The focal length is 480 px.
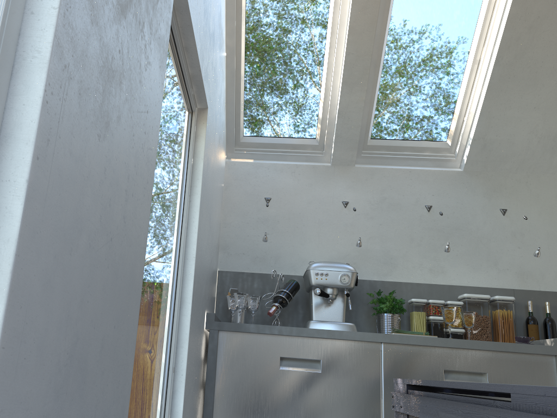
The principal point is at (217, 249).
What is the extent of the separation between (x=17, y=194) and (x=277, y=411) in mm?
2388

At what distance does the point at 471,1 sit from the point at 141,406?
3268mm

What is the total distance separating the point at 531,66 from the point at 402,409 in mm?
2930

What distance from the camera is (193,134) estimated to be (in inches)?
97.8

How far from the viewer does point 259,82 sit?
3.56 metres

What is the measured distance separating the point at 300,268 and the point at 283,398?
1053 millimetres

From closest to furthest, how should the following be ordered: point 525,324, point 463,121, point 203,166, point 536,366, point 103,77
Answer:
1. point 103,77
2. point 203,166
3. point 536,366
4. point 525,324
5. point 463,121

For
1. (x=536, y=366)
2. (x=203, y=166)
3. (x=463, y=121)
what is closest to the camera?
(x=203, y=166)

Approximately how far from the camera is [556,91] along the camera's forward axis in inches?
127

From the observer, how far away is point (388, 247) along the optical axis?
11.4ft

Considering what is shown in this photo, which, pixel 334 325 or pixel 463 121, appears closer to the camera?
pixel 334 325

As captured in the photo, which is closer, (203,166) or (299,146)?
(203,166)

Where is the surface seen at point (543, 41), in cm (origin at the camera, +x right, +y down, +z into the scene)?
(209, -134, 306)

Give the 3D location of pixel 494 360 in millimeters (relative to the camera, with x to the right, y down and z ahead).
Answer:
(1564, 634, 2722)

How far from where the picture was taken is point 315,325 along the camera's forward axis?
2988 mm

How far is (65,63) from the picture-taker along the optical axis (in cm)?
77

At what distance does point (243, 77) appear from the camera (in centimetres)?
354

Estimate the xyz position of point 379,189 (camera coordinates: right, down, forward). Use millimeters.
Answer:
(1210, -456, 3592)

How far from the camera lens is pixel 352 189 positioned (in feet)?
11.8

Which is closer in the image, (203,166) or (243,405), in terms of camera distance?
(203,166)

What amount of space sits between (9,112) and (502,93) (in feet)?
11.5

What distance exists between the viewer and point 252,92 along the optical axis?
3.61 meters

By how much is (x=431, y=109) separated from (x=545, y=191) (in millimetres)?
1025
